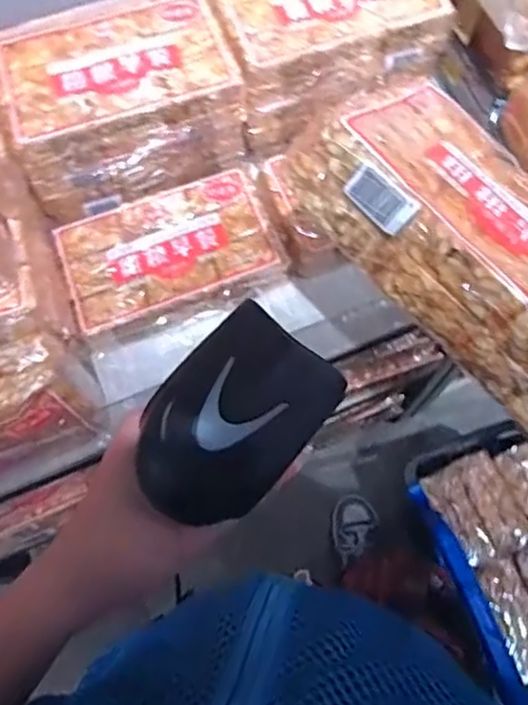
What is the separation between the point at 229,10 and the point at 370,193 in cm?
39.7

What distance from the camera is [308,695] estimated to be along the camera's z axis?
328 mm

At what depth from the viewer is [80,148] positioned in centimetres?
60.6

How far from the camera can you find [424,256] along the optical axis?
358 mm

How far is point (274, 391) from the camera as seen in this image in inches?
11.51

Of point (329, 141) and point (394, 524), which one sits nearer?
point (329, 141)

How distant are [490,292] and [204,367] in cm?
16.6

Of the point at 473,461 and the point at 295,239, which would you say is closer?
the point at 295,239

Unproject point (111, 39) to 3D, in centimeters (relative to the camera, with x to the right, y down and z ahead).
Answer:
(-15.9, -32.5, 62.7)

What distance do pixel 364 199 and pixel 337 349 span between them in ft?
1.213

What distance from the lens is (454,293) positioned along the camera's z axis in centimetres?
35.8

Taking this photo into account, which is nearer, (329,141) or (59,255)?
(329,141)

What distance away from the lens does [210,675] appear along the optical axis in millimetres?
353

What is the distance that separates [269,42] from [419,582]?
0.596 meters

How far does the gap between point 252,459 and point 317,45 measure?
1.575ft

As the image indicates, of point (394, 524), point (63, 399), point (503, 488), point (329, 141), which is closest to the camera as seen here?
point (329, 141)

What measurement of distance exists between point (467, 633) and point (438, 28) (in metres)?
0.618

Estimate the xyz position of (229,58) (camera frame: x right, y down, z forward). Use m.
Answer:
(-0.035, -0.299, 0.609)

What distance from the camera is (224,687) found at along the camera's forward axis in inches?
13.31

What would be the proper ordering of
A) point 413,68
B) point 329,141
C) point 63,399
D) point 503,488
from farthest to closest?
point 503,488, point 413,68, point 63,399, point 329,141

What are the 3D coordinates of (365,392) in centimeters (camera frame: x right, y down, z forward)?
(16.4, 6.2, 101.6)

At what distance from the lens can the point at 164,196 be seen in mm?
700

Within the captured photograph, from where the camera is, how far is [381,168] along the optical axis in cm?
34.6
